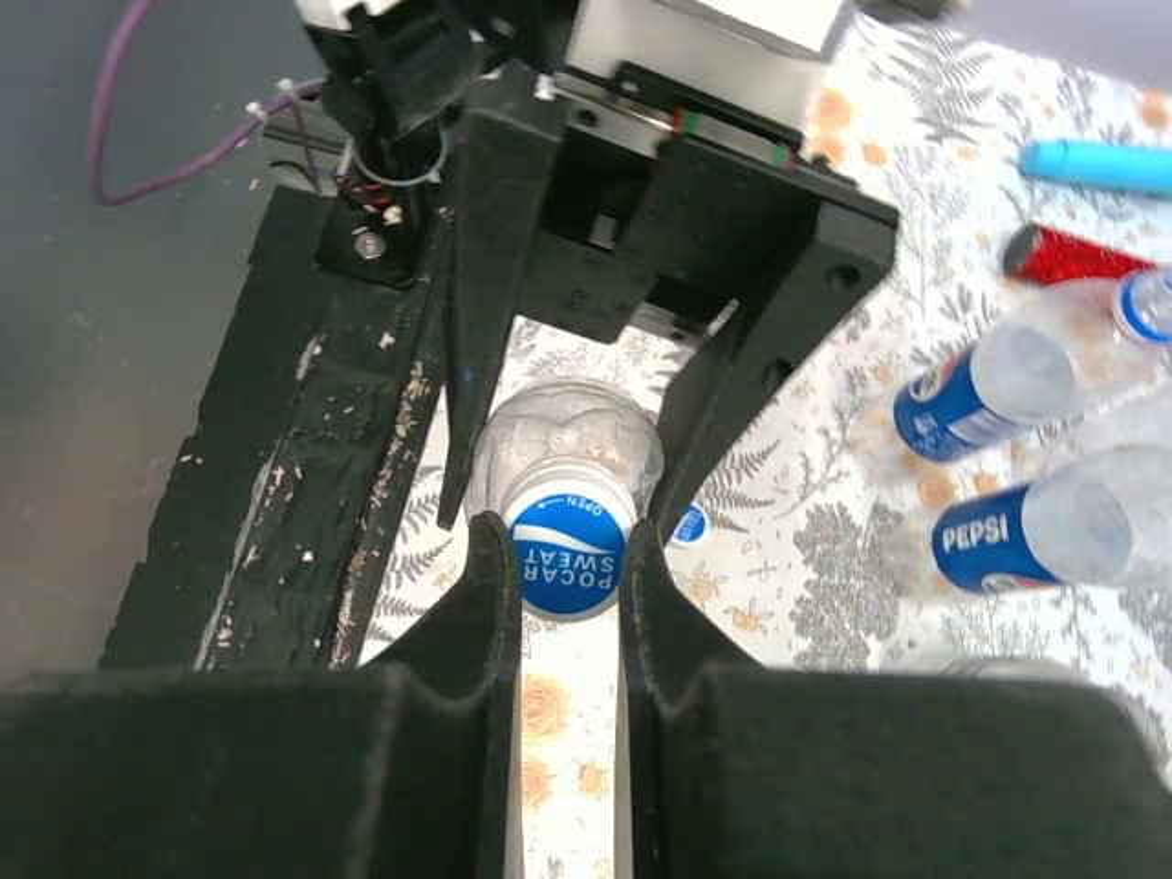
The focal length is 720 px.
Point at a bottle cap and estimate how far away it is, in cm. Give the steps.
Location: (572, 513)
Edge pixels: (557, 459), (593, 616)
Size in pixels = sqrt((593 - 557)^2 + (616 - 459)^2) = 161 px
Physical size: about 3.3 cm
Depth = focal length * physical size / size in pixels = 720 * 3.3 / 161 = 14.8 cm
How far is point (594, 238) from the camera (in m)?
0.207
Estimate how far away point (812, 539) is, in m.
0.478
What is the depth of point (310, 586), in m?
0.438
